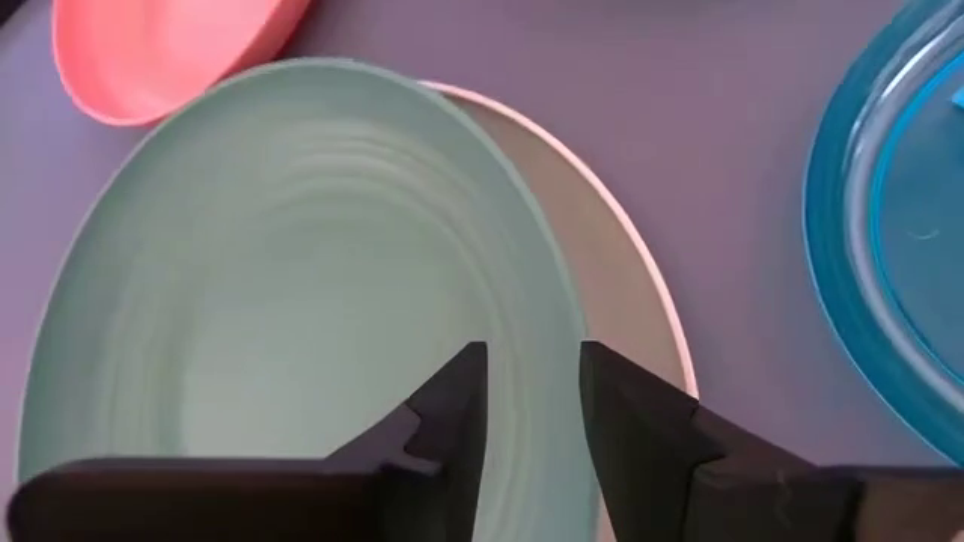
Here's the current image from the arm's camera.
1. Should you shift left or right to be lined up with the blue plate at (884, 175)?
Right.
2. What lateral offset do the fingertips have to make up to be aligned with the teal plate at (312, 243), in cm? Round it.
8 centimeters left.
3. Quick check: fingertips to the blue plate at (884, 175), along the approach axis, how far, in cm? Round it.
4 centimeters.
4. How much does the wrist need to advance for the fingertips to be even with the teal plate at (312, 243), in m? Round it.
0.10 meters.
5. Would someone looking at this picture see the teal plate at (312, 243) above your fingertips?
Yes.
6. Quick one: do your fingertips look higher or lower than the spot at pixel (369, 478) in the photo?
Higher.
